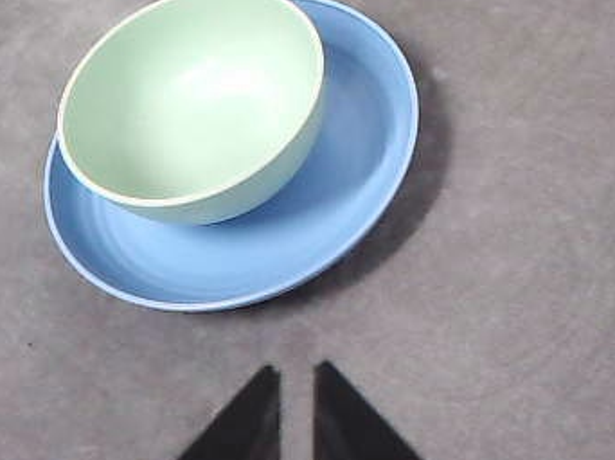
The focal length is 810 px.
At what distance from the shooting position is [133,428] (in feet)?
1.202

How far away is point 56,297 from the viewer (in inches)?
16.31

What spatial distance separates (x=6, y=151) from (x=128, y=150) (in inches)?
3.94

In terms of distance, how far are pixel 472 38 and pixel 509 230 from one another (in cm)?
12.2

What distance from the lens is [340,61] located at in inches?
17.12

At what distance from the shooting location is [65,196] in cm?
41.4

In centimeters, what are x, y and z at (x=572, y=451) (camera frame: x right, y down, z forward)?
(10.2, 8.5, 31.8)

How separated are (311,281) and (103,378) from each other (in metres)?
0.108

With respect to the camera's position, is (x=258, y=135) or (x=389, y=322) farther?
(x=258, y=135)

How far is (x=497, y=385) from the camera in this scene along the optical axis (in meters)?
0.337

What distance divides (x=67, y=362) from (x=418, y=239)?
0.584 feet

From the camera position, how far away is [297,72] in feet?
1.341

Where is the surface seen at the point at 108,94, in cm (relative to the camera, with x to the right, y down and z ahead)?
(-10.5, -7.2, 42.2)

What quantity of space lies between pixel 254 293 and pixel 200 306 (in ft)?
0.081

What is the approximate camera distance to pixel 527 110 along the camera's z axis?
1.320 feet

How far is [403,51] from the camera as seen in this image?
0.442 m

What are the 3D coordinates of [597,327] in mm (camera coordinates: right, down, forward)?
(120, 40, 340)

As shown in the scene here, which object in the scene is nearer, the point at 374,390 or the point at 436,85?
the point at 374,390

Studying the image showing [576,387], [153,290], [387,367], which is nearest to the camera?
[576,387]

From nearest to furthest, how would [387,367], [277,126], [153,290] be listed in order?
1. [387,367]
2. [153,290]
3. [277,126]

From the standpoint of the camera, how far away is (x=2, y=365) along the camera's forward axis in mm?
400

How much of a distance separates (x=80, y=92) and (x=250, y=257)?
0.123 metres

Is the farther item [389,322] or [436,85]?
[436,85]
